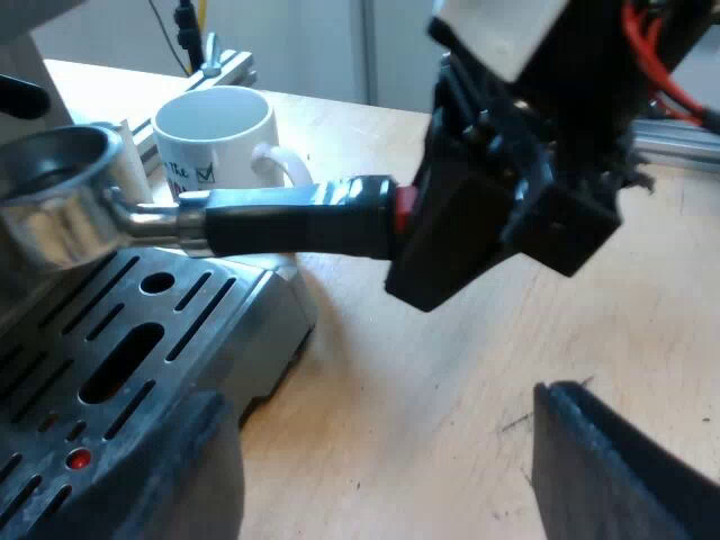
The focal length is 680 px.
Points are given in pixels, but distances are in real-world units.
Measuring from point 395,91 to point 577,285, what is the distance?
102.0 cm

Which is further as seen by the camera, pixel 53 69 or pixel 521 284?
pixel 53 69

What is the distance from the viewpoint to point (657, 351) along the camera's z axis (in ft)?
1.331

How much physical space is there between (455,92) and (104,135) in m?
0.149

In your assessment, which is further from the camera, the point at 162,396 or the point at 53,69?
the point at 53,69

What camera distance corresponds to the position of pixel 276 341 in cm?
37.4

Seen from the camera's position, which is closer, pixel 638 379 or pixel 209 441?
pixel 209 441

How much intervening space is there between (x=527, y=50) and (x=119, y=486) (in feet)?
0.496

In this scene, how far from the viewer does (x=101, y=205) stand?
256 mm

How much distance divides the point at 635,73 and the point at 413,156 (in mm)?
404

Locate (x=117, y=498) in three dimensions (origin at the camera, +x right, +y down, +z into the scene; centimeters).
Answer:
(-3.0, 2.6, 8.3)

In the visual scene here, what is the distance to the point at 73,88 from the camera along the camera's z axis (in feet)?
2.333

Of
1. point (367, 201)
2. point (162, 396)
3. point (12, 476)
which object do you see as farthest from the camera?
point (162, 396)

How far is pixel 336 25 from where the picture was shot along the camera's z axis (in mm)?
1324

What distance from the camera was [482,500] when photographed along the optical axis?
0.336 metres

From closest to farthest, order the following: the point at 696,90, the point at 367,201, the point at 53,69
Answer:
the point at 367,201 < the point at 53,69 < the point at 696,90

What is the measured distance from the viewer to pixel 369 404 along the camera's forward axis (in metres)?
0.384

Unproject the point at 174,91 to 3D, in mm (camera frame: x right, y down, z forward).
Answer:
(-196, -198, 695)

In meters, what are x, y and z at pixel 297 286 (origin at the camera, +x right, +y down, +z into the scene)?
(-0.042, 0.000, 0.395)

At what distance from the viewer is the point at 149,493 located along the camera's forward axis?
0.275ft

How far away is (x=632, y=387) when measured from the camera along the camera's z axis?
38.6 centimetres

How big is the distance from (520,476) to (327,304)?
168 millimetres
